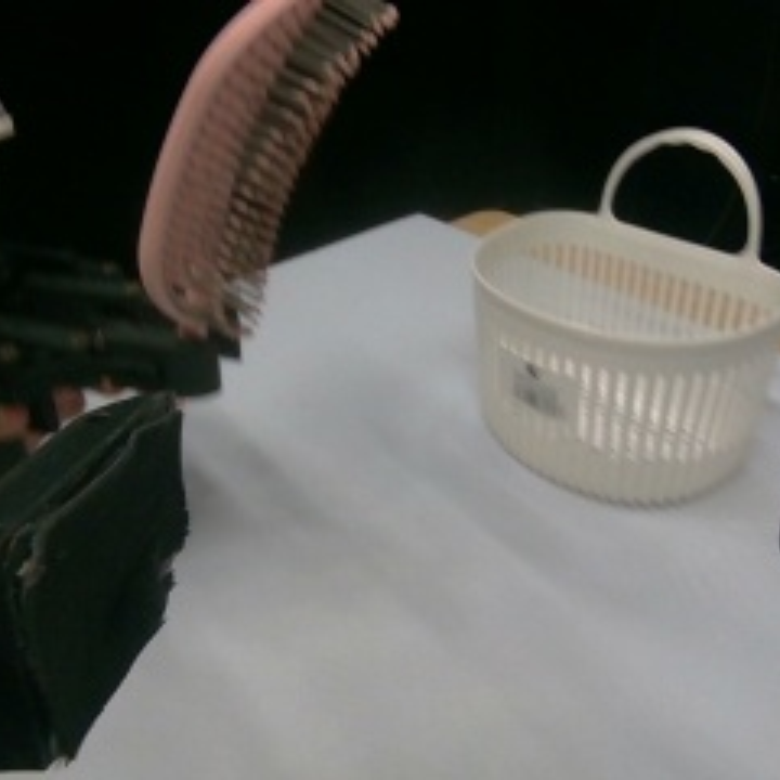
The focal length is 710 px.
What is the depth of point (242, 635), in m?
0.306
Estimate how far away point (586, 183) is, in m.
1.593
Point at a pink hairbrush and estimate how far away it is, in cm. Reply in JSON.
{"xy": [281, 60], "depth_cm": 19.1}
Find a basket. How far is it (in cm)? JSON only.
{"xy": [635, 427], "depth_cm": 31.9}
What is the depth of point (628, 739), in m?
0.257
